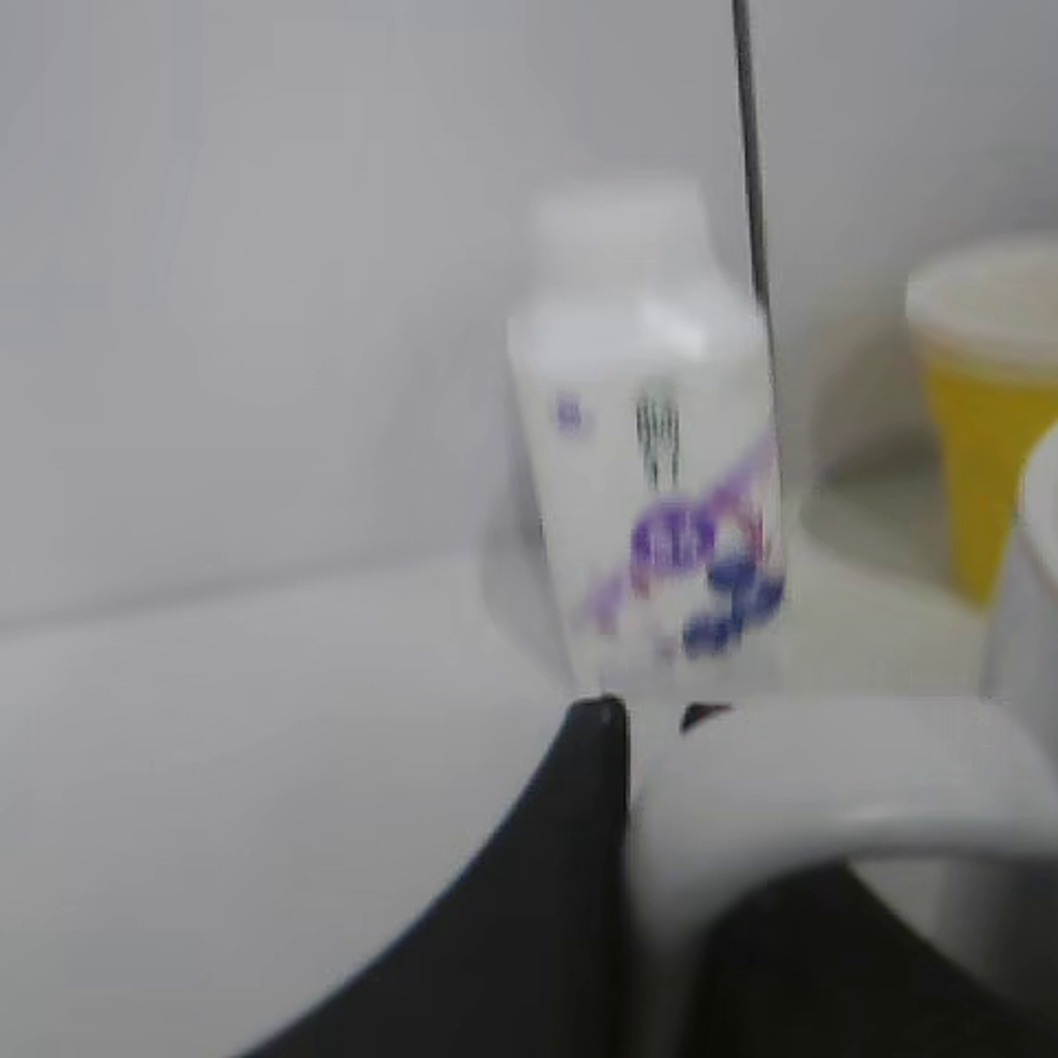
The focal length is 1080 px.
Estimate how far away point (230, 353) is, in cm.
30.7
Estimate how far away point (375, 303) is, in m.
0.308
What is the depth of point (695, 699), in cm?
26.7
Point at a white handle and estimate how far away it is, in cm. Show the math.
Pixel: (770, 792)
Edge pixels: (634, 916), (1013, 723)
Size in pixels = √((1013 − 634)² + (916 − 723)²) = 425 px
Actual size ≈ 3.1 cm
Distance from the camera = focal length × actual size / size in pixels = 1080 × 3.1 / 425 = 7.9 cm
